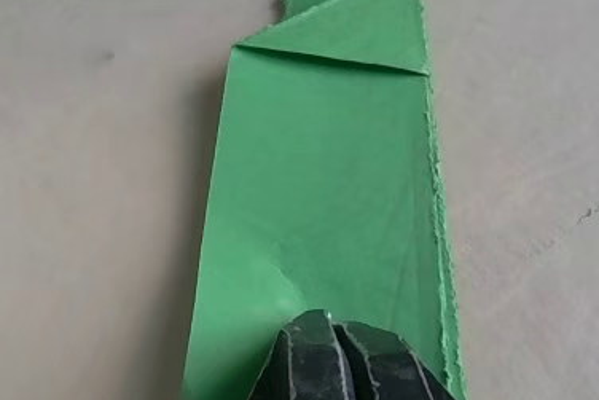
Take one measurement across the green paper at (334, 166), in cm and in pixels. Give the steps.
Actual size: about 4.4 cm
Edge pixels: (212, 177), (437, 157)
Size in pixels = sqrt((437 - 212)^2 + (177 - 157)^2) = 226 px
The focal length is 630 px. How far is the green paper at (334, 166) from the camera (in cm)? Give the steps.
Depth = focal length * actual size / size in pixels = 630 * 4.4 / 226 = 12.3 cm
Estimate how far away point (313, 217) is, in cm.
11.6
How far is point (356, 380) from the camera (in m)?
0.079
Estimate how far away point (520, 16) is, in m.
0.144
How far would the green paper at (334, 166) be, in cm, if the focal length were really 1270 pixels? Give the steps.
Depth = focal length * actual size / size in pixels = 1270 * 4.4 / 226 = 24.7 cm
